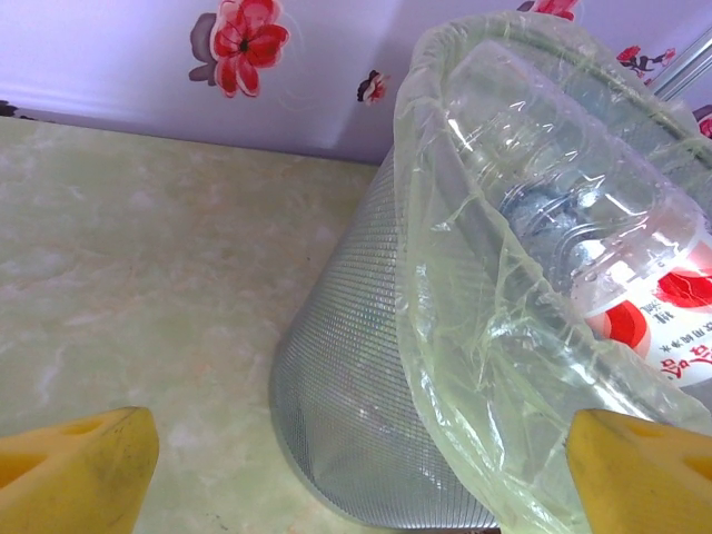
Prompt: How far away does point x=58, y=294 sit from the point where this was shot? Use cm.
Response: It's roughly 33.2 cm from the lens.

Prompt: Is point x=249, y=82 farther from the camera than point x=188, y=274, or is it the other way around?
Response: Point x=249, y=82 is deeper.

Prompt: How far is it from point x=249, y=82 over to point x=195, y=289? Use cm.
Response: approx 22.6 cm

Prompt: Point x=514, y=269 or point x=195, y=289: which one is farther away from the camera?
Response: Point x=195, y=289, I'd say.

